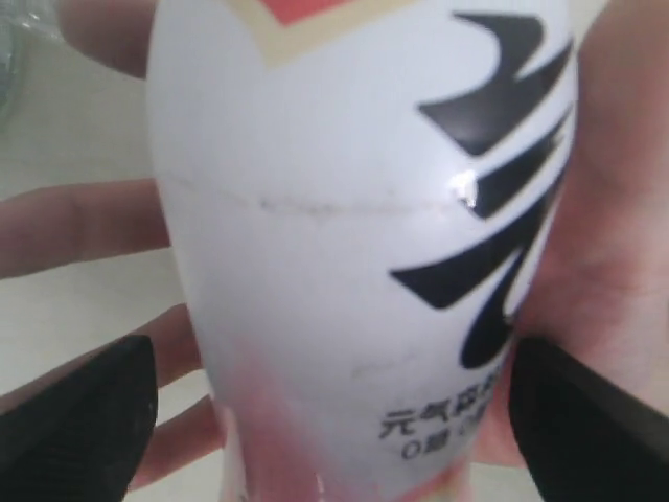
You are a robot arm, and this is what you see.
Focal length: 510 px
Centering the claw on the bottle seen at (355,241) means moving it 0 cm to the right and 5 cm up.
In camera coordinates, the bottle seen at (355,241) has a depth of 7 cm.
